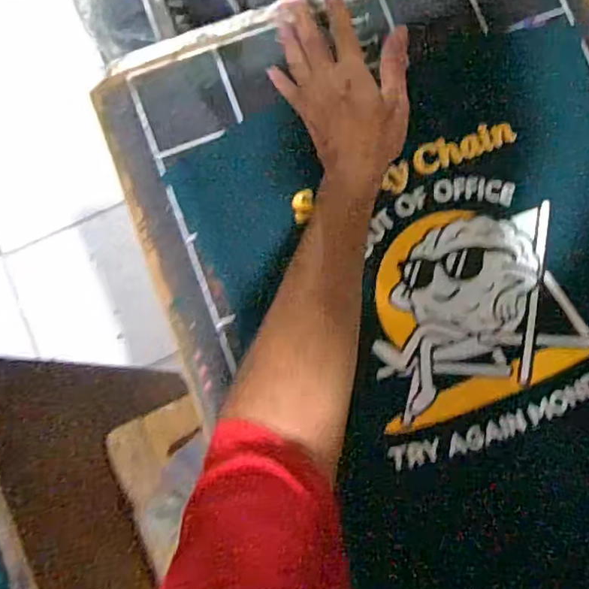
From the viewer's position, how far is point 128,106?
0.70 meters

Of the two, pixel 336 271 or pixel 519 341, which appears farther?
pixel 519 341

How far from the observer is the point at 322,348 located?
0.42m

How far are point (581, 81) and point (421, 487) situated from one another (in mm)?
492

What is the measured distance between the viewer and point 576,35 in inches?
24.10

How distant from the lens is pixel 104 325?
1557 mm

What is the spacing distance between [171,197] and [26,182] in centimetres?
117.9

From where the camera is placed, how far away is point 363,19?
654 mm

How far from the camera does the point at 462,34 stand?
0.64m

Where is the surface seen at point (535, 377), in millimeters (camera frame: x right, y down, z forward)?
(262, 90, 578)

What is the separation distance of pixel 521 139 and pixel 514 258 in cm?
13.9

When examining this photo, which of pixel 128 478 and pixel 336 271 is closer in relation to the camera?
pixel 336 271

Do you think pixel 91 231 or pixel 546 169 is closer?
pixel 546 169

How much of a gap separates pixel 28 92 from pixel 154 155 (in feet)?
4.46

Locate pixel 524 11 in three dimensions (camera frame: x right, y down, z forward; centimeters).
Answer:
(27.5, -33.7, 63.1)

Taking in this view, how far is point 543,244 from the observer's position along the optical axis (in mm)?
593

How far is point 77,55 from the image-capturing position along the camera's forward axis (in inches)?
74.13

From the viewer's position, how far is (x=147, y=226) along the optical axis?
0.69 meters

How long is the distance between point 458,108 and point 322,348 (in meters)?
0.37

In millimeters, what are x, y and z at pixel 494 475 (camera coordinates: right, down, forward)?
(216, 193, 579)

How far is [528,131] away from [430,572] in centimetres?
48.8

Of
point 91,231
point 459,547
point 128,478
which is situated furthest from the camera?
point 91,231

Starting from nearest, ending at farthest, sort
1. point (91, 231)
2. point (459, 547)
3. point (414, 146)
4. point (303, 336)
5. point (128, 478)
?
1. point (303, 336)
2. point (459, 547)
3. point (414, 146)
4. point (128, 478)
5. point (91, 231)
